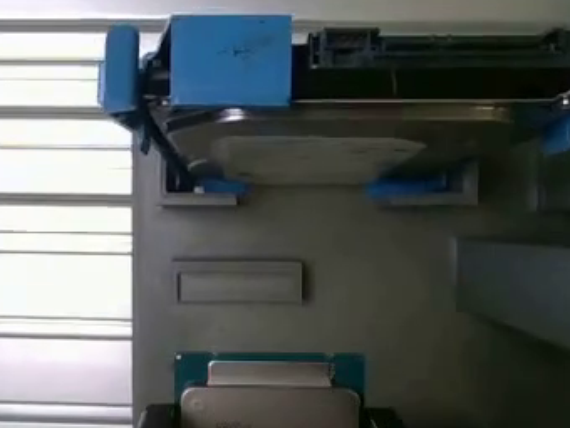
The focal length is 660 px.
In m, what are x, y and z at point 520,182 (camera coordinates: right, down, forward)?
(0.102, -0.014, 0.302)

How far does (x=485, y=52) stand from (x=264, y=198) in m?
0.16

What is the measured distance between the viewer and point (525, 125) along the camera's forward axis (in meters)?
0.17

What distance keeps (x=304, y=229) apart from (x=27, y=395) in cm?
15.0

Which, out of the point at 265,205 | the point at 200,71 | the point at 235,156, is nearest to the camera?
the point at 200,71

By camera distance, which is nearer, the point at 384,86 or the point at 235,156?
the point at 384,86

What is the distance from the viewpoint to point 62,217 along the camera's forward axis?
29.7 centimetres

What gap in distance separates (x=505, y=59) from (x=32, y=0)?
0.23 metres

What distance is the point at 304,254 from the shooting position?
0.30 metres

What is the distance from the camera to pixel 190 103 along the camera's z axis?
140 mm

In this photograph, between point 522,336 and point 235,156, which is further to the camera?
point 522,336

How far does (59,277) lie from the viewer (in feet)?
0.97

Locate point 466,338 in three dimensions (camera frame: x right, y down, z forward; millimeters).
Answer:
(80, 55, 300)

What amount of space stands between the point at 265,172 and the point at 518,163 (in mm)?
122

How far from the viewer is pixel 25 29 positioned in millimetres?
297

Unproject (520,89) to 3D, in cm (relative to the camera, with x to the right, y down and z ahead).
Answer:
(5.1, -2.7, 15.2)

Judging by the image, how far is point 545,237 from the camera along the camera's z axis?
11.88 inches

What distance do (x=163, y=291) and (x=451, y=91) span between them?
178 millimetres

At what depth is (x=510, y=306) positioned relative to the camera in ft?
0.78

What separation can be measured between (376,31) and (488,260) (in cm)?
13.9

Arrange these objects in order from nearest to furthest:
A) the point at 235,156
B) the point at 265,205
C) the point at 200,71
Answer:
the point at 200,71 < the point at 235,156 < the point at 265,205

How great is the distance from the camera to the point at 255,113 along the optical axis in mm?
149

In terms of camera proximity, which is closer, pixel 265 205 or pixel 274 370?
pixel 274 370
